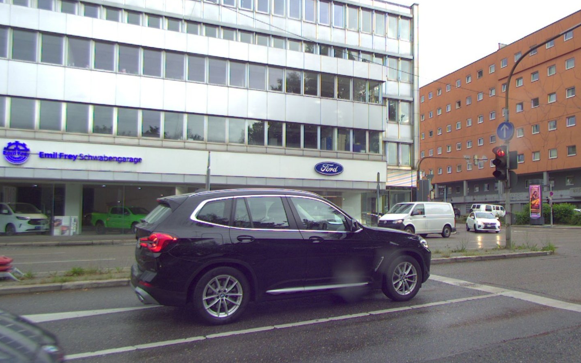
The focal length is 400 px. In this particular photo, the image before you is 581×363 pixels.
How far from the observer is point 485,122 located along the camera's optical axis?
2684 inches

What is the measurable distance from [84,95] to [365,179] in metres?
17.9

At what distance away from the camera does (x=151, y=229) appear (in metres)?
4.83

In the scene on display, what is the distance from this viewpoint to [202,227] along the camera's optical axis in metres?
5.06

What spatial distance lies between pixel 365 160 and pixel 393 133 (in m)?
6.75

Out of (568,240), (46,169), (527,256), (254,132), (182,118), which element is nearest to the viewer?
(527,256)

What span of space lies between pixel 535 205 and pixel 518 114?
2548 cm

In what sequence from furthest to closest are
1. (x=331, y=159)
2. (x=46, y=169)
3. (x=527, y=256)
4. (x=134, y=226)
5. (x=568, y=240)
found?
(x=331, y=159) > (x=46, y=169) > (x=568, y=240) > (x=527, y=256) > (x=134, y=226)

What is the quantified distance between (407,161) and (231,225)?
3074 cm

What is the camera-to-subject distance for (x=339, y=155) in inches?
1082

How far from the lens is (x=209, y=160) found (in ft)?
81.3

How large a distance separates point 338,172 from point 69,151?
1598 cm

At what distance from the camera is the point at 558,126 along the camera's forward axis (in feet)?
180

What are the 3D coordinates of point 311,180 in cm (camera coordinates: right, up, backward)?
(147, 5, -2687)

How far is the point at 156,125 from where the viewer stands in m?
28.8

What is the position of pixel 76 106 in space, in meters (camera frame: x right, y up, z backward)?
(-12.43, 4.18, -24.48)

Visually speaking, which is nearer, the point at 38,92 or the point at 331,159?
the point at 38,92

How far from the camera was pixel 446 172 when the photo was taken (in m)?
77.1

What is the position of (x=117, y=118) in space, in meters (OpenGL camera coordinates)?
(-12.05, 4.25, -29.14)

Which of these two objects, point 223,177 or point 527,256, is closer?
point 527,256

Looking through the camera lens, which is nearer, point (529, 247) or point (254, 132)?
point (529, 247)

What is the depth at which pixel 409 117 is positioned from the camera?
3404 centimetres

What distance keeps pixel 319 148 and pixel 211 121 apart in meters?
8.27
